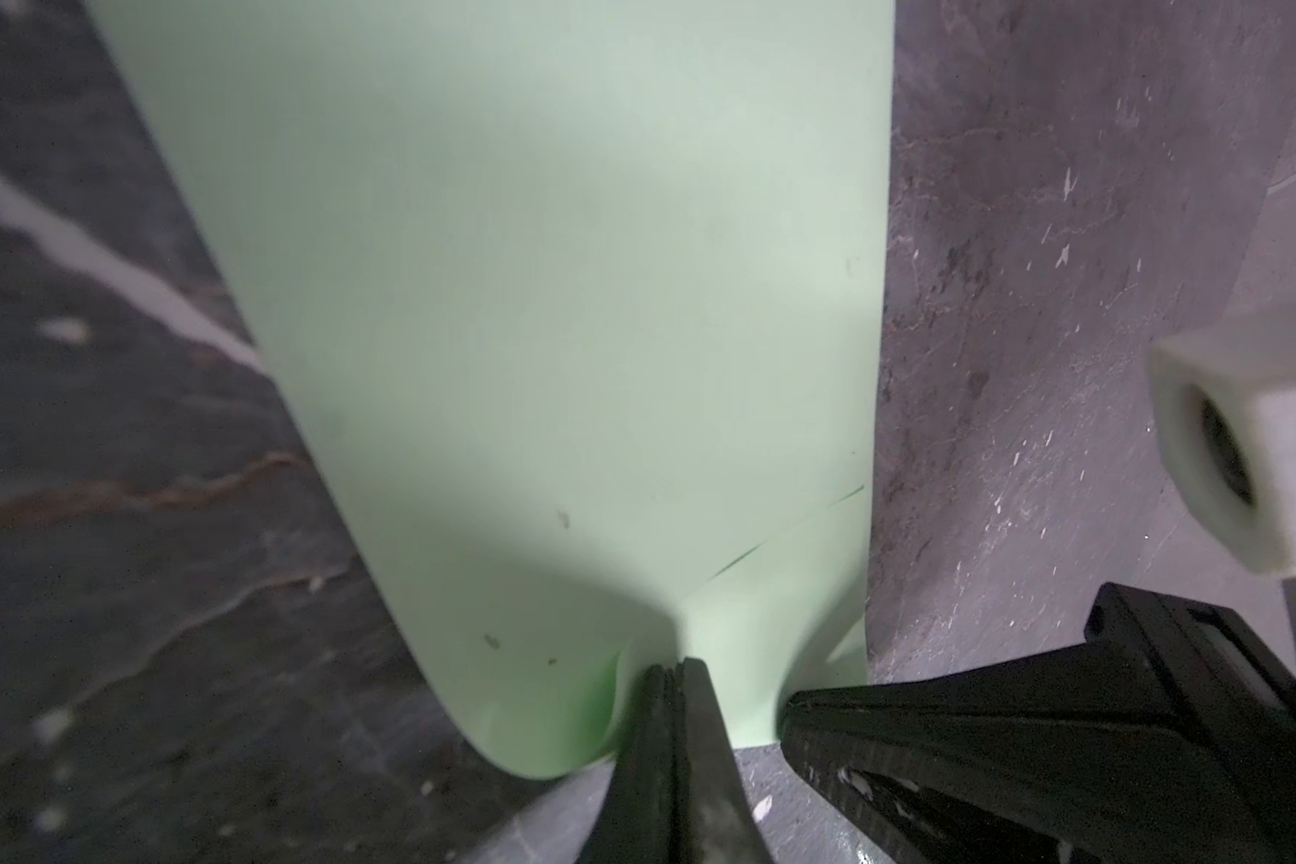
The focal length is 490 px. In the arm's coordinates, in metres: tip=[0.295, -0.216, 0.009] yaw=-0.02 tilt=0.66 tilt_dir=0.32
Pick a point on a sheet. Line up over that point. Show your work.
Sheet: at (581, 304)
Spot straight below the gripper: (659, 688)
Gap right in the image ~ -0.015 m
Gap up in the image ~ 0.070 m
Image right, in the arm's axes = (cos(yaw), sin(yaw)) = (cos(-0.02), sin(-0.02)) = (1.000, -0.020)
Image up, in the arm's axes = (-sin(yaw), cos(yaw)) = (0.020, 1.000)
Move = gap right * image right + gap up * image up = -0.015 * (1.000, -0.020) + 0.070 * (0.020, 1.000) = (-0.014, 0.070) m
Target = tip + move = (0.295, -0.216) + (-0.014, 0.070) = (0.281, -0.146) m
Distance to move = sqrt((-0.014)**2 + 0.070**2) = 0.071 m
Lined up before the move (within 0.02 m)? 0.071 >= 0.02, so no
